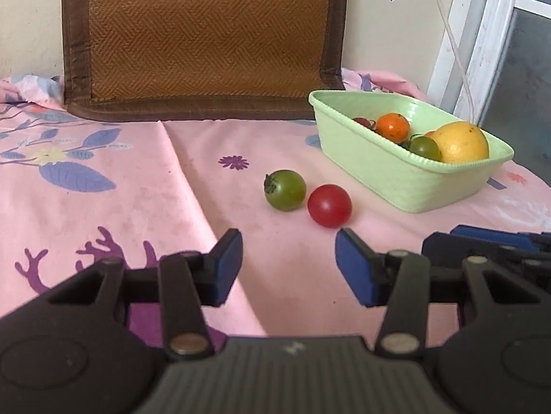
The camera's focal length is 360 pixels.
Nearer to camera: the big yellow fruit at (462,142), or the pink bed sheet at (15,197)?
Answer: The pink bed sheet
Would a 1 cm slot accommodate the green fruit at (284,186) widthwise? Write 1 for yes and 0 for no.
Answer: 0
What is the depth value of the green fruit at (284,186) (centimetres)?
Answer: 23.9 cm
